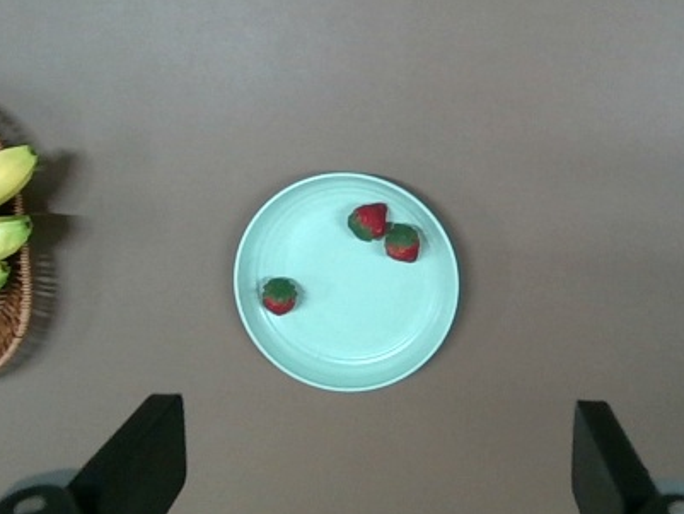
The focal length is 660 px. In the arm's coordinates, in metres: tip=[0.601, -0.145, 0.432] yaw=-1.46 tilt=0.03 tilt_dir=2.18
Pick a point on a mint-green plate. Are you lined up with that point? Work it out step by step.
Mint-green plate: pixel (372, 316)
Going straight down, the gripper lands at: (423, 211)
Error right in the image ≈ -0.048 m
Error up in the image ≈ -0.099 m
Image right, in the arm's axes = (cos(yaw), sin(yaw)) = (cos(-1.46), sin(-1.46)) = (0.111, -0.994)
Image up, in the arm's axes = (-sin(yaw), cos(yaw)) = (0.994, 0.111)
Move = error right * image right + error up * image up = -0.048 * (0.111, -0.994) + (-0.099) * (0.994, 0.111) = (-0.104, 0.037) m
Goal = tip + move = (0.601, -0.145) + (-0.104, 0.037) = (0.497, -0.108) m
Length of the move = sqrt((-0.104)^2 + 0.037^2) = 0.110 m
Lined up (within 0.02 m)? 0.110 >= 0.02, so no
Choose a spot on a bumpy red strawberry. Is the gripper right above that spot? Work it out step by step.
Bumpy red strawberry: pixel (277, 292)
Going straight down, the gripper lands at: (423, 211)
Error right in the image ≈ -0.131 m
Error up in the image ≈ -0.071 m
Image right, in the arm's axes = (cos(yaw), sin(yaw)) = (cos(-1.46), sin(-1.46)) = (0.111, -0.994)
Image up, in the arm's axes = (-sin(yaw), cos(yaw)) = (0.994, 0.111)
Move = error right * image right + error up * image up = -0.131 * (0.111, -0.994) + (-0.071) * (0.994, 0.111) = (-0.085, 0.122) m
Goal = tip + move = (0.601, -0.145) + (-0.085, 0.122) = (0.516, -0.023) m
Length of the move = sqrt((-0.085)^2 + 0.122^2) = 0.149 m
Lined up (within 0.02 m)? 0.149 >= 0.02, so no
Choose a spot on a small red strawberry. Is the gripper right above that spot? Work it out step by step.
Small red strawberry: pixel (369, 224)
Going straight down, the gripper lands at: (423, 211)
Error right in the image ≈ -0.046 m
Error up in the image ≈ -0.010 m
Image right, in the arm's axes = (cos(yaw), sin(yaw)) = (cos(-1.46), sin(-1.46)) = (0.111, -0.994)
Image up, in the arm's axes = (-sin(yaw), cos(yaw)) = (0.994, 0.111)
Move = error right * image right + error up * image up = -0.046 * (0.111, -0.994) + (-0.010) * (0.994, 0.111) = (-0.015, 0.045) m
Goal = tip + move = (0.601, -0.145) + (-0.015, 0.045) = (0.586, -0.100) m
Length of the move = sqrt((-0.015)^2 + 0.045^2) = 0.047 m
Lined up (within 0.02 m)? 0.047 >= 0.02, so no
